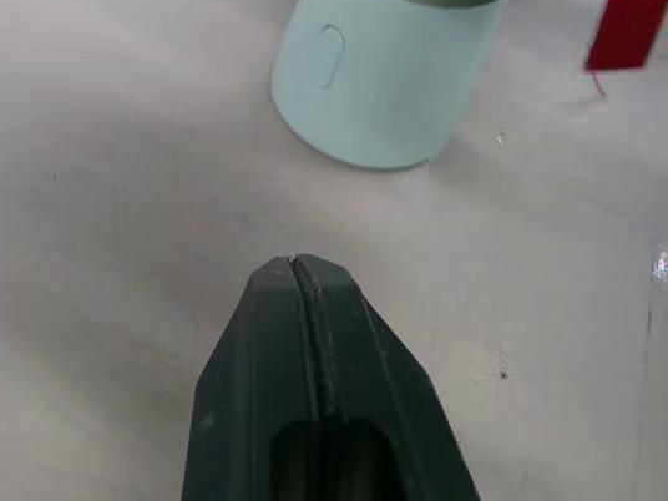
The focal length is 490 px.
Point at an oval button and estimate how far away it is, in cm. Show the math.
Pixel: (328, 49)
Opposite edges: (316, 85), (334, 29)
Apparent size = sqrt((334 - 316)^2 + (85 - 29)^2) = 59 px
Physical size: about 2.1 cm
Depth = focal length * physical size / apparent size = 490 * 2.1 / 59 = 17.4 cm
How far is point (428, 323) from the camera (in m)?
0.16
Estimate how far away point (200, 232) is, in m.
0.17
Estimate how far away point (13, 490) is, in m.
0.12
